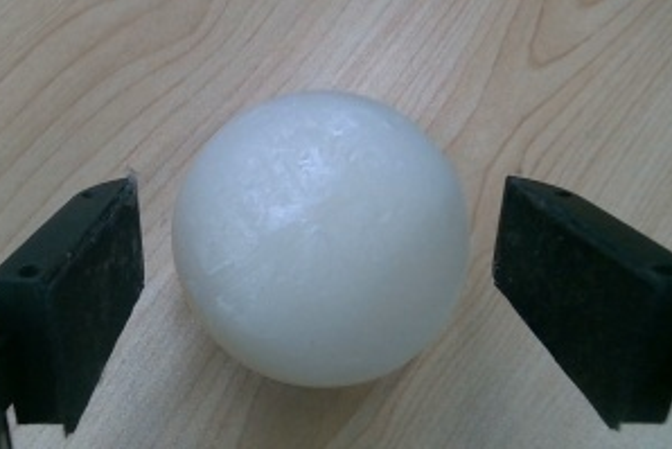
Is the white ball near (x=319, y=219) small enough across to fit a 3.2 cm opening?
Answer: nope
